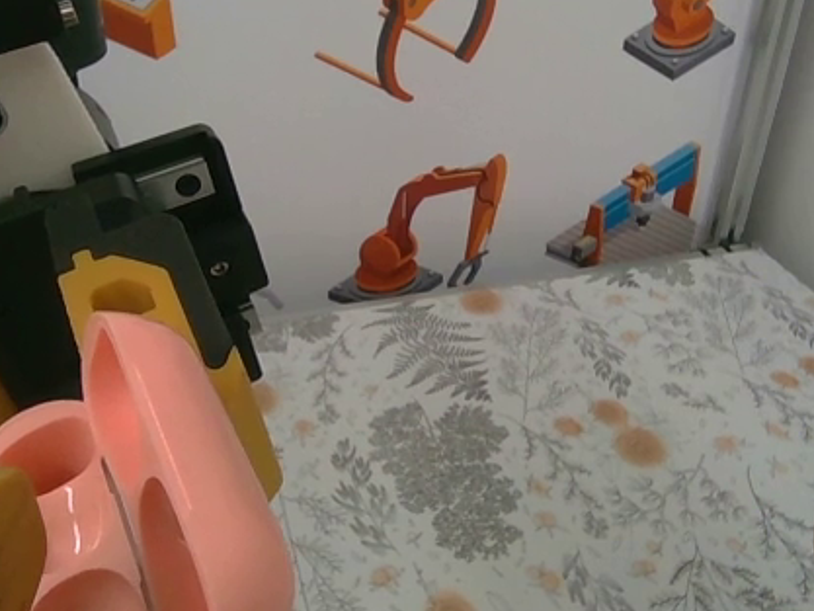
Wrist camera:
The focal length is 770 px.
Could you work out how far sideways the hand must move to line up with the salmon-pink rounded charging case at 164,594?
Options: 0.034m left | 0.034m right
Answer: 0.034m left
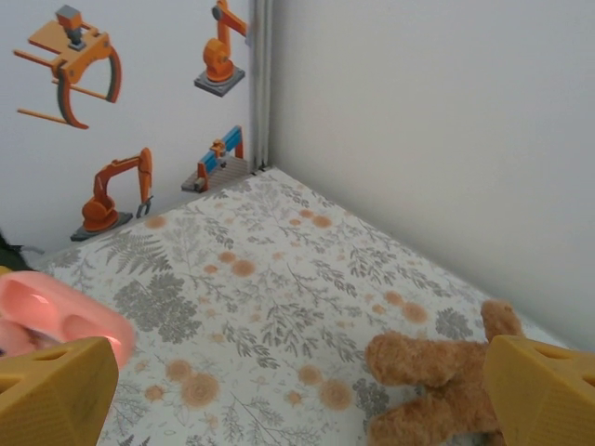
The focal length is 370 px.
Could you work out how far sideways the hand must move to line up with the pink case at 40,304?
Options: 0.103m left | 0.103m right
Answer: 0.103m left
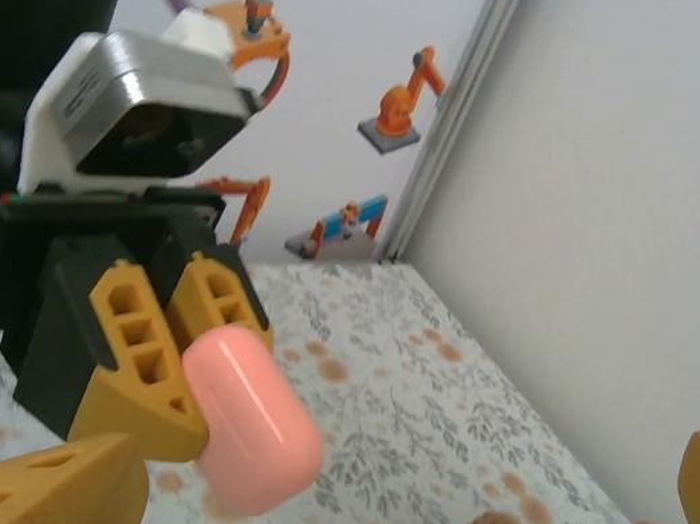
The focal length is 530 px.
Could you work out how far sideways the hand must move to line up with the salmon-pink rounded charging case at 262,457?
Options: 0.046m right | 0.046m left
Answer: 0.046m left
